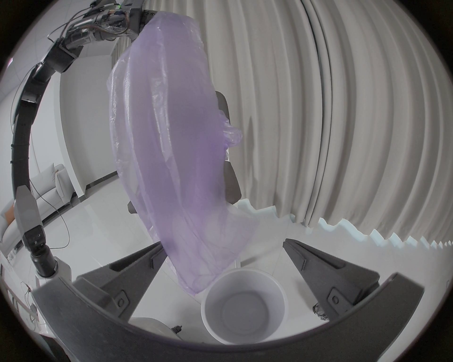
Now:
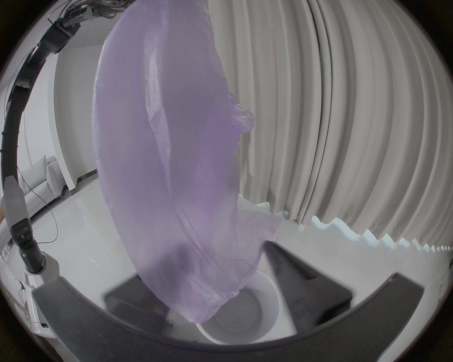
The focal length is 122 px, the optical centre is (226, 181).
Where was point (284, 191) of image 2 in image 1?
[290, 195]
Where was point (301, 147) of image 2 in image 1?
[305, 151]
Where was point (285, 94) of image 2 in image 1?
[286, 99]
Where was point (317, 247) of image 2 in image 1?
[324, 249]
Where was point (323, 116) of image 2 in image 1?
[325, 119]
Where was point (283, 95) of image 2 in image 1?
[285, 100]
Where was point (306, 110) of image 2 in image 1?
[307, 114]
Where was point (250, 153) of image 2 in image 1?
[255, 159]
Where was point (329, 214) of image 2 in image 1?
[335, 216]
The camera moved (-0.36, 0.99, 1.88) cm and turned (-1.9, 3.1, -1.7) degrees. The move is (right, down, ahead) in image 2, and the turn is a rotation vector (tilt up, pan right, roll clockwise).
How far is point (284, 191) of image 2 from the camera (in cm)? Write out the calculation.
Same point in image 1: (290, 195)
Lens distortion: too large to triangulate
Depth ≈ 72.6 cm
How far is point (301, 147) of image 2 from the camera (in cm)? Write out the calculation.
Same point in image 1: (305, 151)
Lens distortion: too large to triangulate
Depth ≈ 57.7 cm
